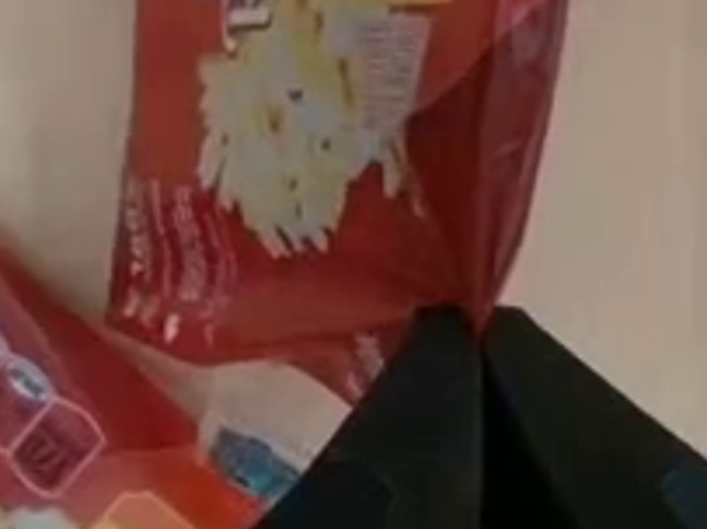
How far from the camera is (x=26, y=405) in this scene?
0.178m

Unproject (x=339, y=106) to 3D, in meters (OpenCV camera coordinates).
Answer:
(-0.001, -0.017, 0.121)

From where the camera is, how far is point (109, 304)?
18.3 cm

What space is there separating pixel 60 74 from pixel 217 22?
0.177 ft

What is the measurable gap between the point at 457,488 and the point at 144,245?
105 mm

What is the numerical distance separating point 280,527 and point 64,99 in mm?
135

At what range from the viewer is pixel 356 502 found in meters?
0.069

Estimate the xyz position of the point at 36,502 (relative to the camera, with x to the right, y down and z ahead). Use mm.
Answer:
(-49, 36, 179)

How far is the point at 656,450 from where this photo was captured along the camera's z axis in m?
0.076

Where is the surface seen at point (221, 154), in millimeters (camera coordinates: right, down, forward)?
(-17, -14, 144)

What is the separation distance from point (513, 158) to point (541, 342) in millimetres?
18

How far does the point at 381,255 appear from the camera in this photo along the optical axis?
0.386 feet

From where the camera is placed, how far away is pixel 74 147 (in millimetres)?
188

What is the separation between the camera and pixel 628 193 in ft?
0.629

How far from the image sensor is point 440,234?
109 mm

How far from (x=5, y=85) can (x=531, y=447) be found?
135mm

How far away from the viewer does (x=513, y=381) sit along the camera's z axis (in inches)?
3.50
